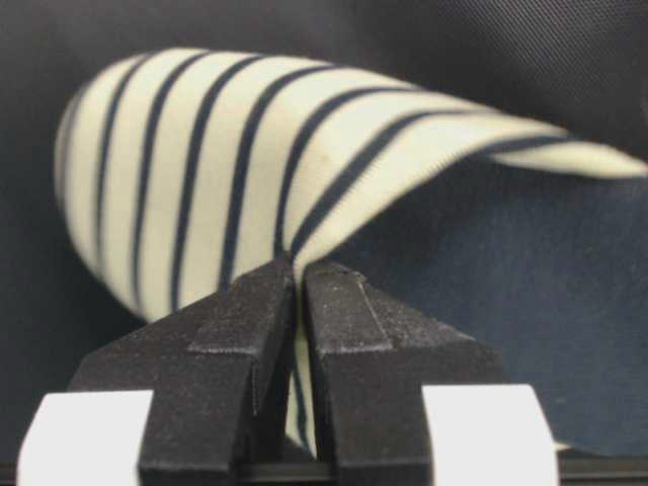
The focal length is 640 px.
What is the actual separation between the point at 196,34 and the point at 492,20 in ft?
0.36

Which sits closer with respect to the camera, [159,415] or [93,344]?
[159,415]

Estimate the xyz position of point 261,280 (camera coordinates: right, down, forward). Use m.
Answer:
(-0.010, 0.008, 0.123)

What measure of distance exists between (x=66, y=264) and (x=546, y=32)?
0.712 feet

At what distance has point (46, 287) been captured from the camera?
0.963ft

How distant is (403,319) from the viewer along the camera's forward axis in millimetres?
98

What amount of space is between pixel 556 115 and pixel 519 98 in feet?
0.04

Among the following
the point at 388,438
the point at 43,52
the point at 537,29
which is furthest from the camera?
the point at 43,52

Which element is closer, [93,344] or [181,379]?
[181,379]

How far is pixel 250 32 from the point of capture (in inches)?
9.24

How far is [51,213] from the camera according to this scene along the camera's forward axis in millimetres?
284

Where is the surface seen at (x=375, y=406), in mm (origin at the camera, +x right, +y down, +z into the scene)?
(7, 19, 74)

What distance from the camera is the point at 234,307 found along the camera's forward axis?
105mm

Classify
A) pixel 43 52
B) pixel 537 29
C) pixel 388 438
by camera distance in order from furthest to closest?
pixel 43 52 > pixel 537 29 > pixel 388 438

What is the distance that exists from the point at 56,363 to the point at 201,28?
168 millimetres

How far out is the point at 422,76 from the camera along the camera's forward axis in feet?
0.70

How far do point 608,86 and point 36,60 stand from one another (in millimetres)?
221

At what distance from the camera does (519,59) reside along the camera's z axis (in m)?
0.19

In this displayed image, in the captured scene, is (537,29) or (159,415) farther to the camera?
(537,29)

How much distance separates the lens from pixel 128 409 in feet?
0.24

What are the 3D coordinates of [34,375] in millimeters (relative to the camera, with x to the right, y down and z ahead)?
(-131, 64, 303)

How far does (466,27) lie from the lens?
195mm

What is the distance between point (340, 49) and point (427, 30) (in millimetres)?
35
